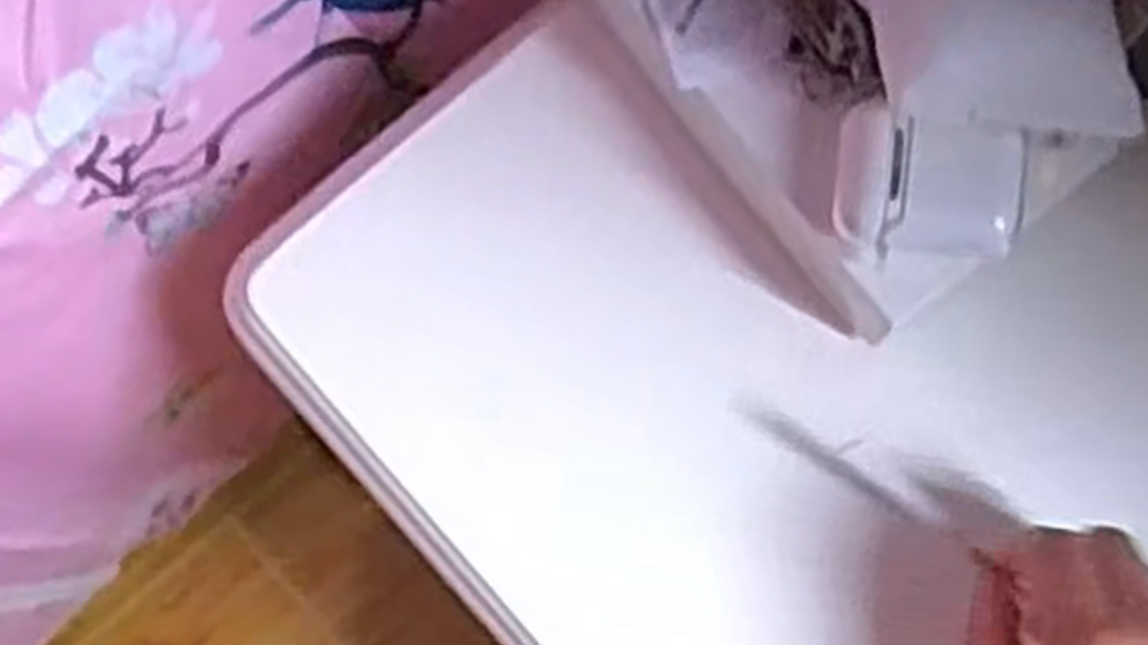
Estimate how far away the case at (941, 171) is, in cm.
45.4
